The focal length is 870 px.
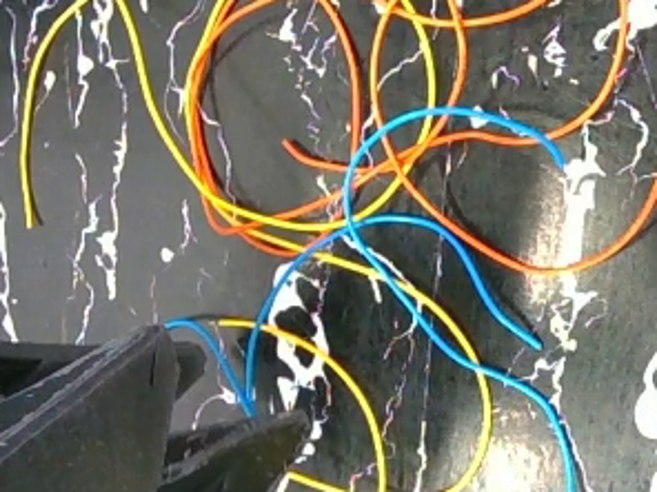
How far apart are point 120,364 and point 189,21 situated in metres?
0.214

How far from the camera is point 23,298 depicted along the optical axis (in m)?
0.384

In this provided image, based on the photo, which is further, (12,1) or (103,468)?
(12,1)

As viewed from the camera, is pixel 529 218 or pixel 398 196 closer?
pixel 529 218

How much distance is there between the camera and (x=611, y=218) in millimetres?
238

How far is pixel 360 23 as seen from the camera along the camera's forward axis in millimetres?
277

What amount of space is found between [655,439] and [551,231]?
66 mm

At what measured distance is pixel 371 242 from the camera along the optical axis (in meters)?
0.283

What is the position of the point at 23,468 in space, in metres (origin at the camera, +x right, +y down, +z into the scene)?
(-0.033, 0.024, 0.099)

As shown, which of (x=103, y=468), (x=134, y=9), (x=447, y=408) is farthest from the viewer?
(x=134, y=9)

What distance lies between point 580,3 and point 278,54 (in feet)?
0.347

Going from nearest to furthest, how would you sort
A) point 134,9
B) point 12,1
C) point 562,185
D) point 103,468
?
point 103,468
point 562,185
point 134,9
point 12,1

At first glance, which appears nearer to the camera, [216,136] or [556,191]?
[556,191]

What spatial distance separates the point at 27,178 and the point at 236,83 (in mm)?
116

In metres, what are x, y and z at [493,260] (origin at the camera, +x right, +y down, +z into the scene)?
(0.050, 0.004, 0.260)

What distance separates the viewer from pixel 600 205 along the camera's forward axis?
0.786 ft

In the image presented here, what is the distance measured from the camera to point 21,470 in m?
0.098

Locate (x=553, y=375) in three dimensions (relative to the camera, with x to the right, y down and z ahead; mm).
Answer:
(67, 39, 253)

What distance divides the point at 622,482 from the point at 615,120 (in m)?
0.104

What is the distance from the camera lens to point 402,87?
10.67 inches

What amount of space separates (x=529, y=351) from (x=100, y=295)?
0.181 meters

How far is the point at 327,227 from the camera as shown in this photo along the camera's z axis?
291 mm

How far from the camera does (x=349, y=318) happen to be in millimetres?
292
